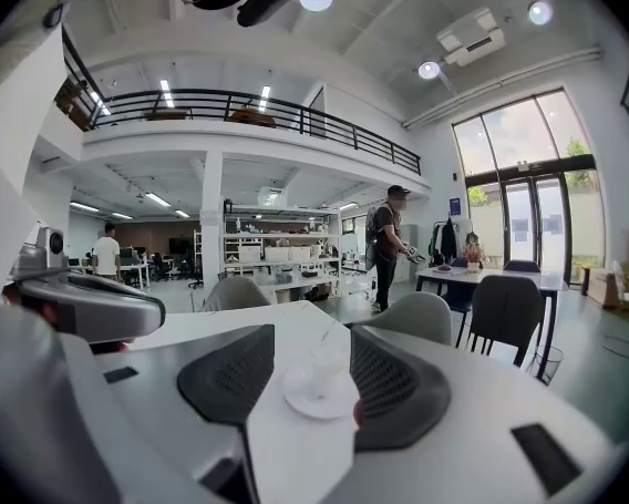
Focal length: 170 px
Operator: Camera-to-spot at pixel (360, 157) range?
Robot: 3.06 meters
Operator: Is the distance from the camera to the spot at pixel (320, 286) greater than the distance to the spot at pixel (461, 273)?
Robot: yep
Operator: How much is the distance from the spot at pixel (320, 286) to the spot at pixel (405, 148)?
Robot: 4.74 meters
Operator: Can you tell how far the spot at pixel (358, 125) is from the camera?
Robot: 3.58 meters
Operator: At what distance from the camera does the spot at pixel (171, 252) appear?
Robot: 6.20 meters
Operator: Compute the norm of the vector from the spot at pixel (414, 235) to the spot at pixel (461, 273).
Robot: 4.13 meters
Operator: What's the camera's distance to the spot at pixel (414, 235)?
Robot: 4.77 meters
